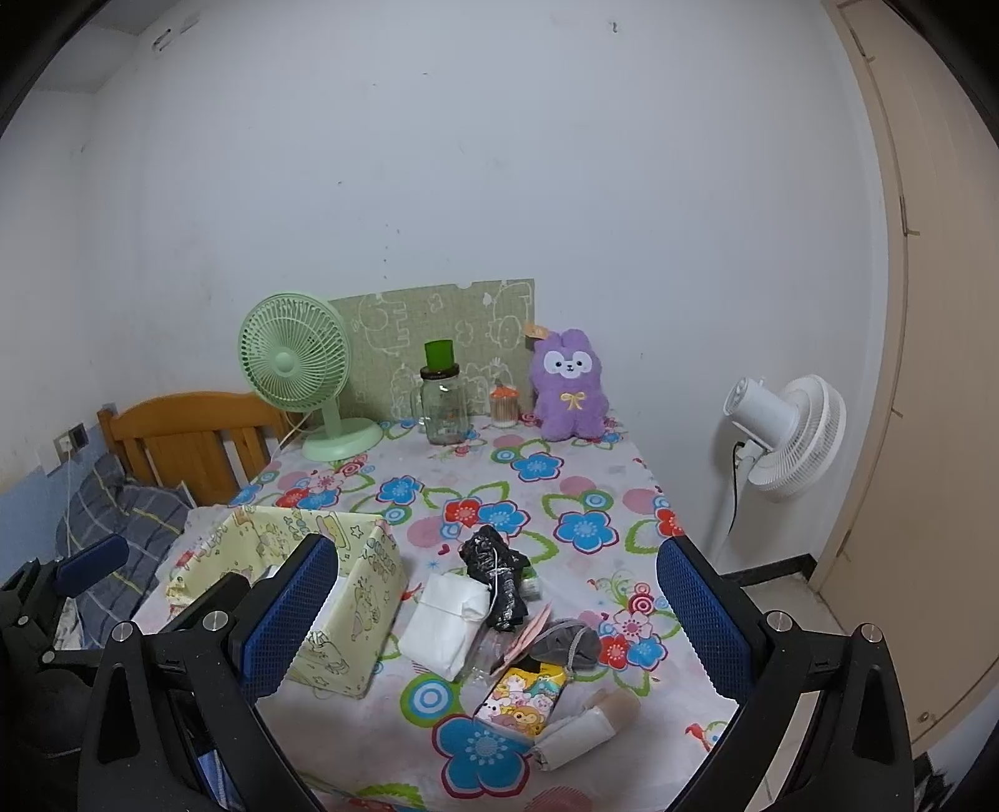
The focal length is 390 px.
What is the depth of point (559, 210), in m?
0.666
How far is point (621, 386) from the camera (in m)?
0.809
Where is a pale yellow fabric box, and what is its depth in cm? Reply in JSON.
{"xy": [350, 631], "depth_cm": 25.6}
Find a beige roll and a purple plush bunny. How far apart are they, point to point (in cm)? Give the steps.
Beige roll: pixel (587, 727), depth: about 21.4 cm
Purple plush bunny: pixel (568, 388), depth: about 68.5 cm
Gap across the image: about 29.9 cm
Depth gap = 68.5 - 21.4 = 47.1 cm
Distance = sqrt(gap across the image^2 + depth gap^2) = sqrt(29.9^2 + 47.1^2) = 55.8 cm
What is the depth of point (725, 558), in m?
1.035
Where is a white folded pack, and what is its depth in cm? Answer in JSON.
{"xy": [447, 614], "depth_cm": 29.2}
